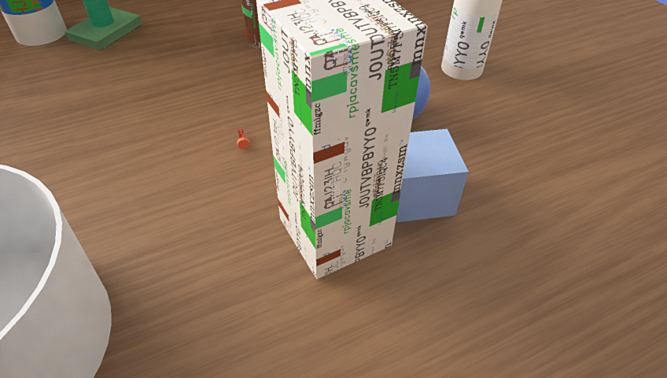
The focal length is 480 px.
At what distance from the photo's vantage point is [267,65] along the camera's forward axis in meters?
0.289

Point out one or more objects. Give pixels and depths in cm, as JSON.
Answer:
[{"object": "box", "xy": [340, 120], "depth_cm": 26.3}]

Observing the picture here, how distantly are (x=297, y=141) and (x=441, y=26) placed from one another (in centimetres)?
43.0

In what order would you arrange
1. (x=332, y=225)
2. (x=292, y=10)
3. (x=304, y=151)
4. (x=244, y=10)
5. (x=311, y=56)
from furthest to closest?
(x=244, y=10), (x=332, y=225), (x=304, y=151), (x=292, y=10), (x=311, y=56)

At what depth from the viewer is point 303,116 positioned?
263 mm

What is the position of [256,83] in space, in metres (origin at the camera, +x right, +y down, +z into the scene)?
(-0.087, -0.119, 0.541)

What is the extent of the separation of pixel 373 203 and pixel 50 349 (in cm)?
21.1

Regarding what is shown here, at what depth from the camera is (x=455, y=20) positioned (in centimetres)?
51.4

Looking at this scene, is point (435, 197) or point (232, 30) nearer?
point (435, 197)

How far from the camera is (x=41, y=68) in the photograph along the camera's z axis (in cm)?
55.7

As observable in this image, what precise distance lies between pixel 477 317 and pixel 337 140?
0.565 ft

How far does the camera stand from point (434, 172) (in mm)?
371

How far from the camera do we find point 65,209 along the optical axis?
1.343ft

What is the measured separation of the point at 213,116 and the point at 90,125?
0.406 ft

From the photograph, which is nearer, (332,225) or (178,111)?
(332,225)

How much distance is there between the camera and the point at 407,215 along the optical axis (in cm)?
39.9

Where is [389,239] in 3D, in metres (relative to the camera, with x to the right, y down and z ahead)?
(0.045, 0.040, 0.378)

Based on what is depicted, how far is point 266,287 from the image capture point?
359 mm
